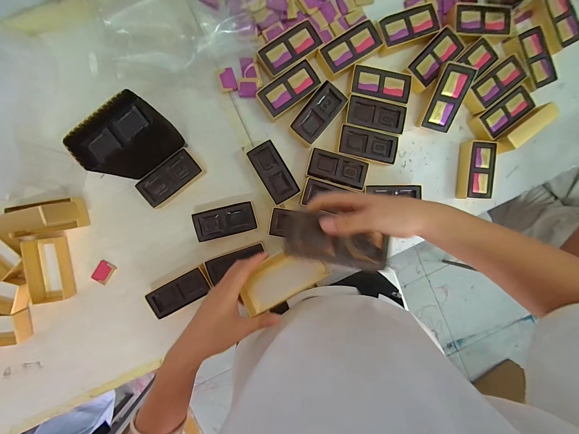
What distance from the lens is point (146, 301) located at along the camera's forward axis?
477 millimetres

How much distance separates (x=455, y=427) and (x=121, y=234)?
1.778 feet

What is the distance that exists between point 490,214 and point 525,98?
19.82 inches

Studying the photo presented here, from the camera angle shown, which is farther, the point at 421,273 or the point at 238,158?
the point at 421,273

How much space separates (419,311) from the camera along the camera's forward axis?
1314 mm

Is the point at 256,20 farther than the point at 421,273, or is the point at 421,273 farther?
the point at 421,273

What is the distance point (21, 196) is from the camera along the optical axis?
0.458m

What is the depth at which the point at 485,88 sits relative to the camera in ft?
1.653

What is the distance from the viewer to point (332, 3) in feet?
1.604

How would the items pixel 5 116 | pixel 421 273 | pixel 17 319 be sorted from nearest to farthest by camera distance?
pixel 5 116, pixel 17 319, pixel 421 273

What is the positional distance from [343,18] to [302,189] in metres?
0.342

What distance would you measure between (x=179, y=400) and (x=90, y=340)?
14.03 inches

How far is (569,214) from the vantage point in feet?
2.225

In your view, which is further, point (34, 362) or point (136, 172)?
point (34, 362)

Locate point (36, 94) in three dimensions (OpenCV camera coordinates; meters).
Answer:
(-0.434, -0.211, 0.436)

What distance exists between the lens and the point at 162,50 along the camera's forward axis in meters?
0.470

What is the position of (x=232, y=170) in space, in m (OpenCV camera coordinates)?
(-0.112, -0.090, 0.495)

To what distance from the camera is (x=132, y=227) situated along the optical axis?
480 mm

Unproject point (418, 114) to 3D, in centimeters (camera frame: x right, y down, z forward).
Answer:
(26.0, -20.6, 51.1)

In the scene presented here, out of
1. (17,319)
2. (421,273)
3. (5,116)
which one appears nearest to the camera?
(5,116)

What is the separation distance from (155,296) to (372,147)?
1.634 feet

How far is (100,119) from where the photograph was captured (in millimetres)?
345

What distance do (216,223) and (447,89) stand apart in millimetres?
496
